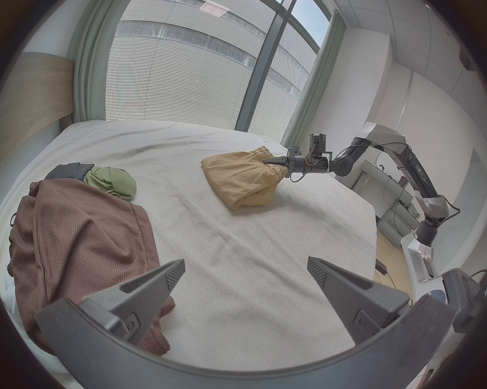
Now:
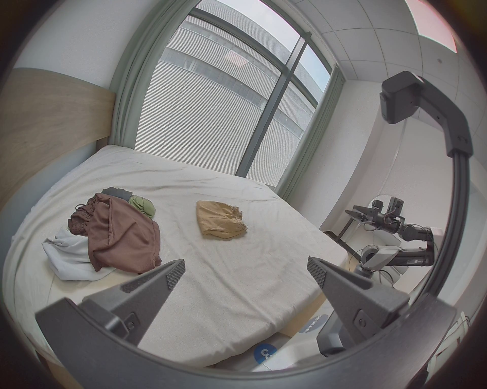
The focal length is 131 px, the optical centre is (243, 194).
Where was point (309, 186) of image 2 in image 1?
hidden
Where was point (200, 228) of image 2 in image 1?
[223, 199]
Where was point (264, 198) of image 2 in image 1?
[277, 151]
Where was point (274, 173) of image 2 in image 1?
[278, 124]
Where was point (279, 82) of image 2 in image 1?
[276, 20]
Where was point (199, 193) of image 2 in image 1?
[201, 149]
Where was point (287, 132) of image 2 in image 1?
[289, 77]
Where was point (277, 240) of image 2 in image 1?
[320, 199]
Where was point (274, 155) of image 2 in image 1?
[277, 103]
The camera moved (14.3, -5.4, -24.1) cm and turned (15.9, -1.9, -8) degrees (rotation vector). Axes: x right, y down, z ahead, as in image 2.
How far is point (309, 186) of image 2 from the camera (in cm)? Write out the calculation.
Match in image 1: hidden, so can't triangulate
Depth by eye: about 215.7 cm
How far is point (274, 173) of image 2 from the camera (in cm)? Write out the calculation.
Match in image 1: (278, 124)
Lens distortion: too large to triangulate
Depth by eye: about 207.7 cm
